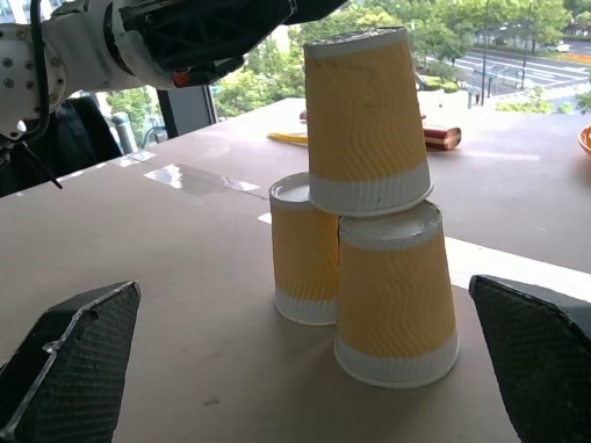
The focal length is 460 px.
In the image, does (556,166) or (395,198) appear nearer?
(395,198)

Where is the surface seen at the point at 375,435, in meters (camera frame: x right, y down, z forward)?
(0.038, 0.103, 0.218)

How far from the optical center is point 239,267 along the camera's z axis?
0.385 meters

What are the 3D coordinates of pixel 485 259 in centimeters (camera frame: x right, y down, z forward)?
(13.7, 2.8, 34.2)

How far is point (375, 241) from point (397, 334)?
51 millimetres

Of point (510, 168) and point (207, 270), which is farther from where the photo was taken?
point (510, 168)

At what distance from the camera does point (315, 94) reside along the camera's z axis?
222 millimetres

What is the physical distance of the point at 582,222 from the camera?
1.201 feet

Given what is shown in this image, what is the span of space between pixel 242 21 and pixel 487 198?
30.1cm

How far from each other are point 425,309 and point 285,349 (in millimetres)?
95

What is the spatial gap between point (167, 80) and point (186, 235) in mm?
218

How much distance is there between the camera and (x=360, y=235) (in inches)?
9.12

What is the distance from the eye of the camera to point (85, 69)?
0.288m

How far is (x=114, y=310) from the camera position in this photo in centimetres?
8.5

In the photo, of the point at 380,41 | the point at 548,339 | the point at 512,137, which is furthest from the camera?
the point at 512,137

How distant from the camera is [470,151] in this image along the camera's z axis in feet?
1.776

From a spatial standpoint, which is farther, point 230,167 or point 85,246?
point 230,167

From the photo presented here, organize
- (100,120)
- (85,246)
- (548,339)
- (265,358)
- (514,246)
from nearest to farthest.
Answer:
(548,339) < (265,358) < (514,246) < (85,246) < (100,120)

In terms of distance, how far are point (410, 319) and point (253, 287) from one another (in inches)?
5.93

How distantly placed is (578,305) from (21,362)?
87mm

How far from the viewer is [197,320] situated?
325 mm

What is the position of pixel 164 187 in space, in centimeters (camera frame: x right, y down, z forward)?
(-17.4, -4.4, 60.1)

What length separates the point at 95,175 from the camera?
0.698 meters
